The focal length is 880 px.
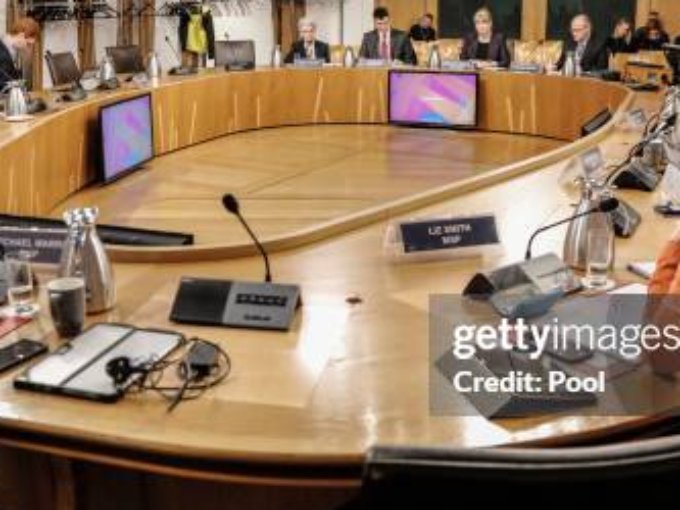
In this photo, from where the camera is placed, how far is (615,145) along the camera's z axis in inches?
163

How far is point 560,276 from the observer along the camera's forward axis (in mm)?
2061

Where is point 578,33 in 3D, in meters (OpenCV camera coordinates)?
(2.03, -1.88, 7.49)

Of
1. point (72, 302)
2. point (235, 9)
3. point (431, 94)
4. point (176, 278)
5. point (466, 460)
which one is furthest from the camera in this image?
point (235, 9)

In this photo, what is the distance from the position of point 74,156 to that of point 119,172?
532mm

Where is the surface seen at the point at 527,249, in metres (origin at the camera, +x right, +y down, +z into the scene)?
(0.50, -0.01, 2.35)

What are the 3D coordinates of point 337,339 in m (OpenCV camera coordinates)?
(0.00, 0.17, 1.82)

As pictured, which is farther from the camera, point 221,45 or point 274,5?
point 274,5

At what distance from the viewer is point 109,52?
290 inches

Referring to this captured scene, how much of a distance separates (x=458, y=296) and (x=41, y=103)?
3.81m

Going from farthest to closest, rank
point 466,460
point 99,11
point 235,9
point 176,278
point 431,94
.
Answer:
point 235,9 → point 99,11 → point 431,94 → point 176,278 → point 466,460

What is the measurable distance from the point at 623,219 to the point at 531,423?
1.27 metres

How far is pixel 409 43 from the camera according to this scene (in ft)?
27.0

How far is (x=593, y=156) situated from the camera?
3.21 metres

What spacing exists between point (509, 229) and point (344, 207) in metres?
2.58

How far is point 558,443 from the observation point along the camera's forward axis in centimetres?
148

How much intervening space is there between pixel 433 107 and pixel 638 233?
5.09 metres

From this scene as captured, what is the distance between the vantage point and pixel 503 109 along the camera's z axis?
7.34 metres

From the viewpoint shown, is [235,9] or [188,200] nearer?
[188,200]

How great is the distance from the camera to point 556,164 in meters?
3.61

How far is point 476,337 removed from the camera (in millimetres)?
1784

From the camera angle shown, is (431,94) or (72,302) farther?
(431,94)

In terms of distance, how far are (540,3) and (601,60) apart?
398cm
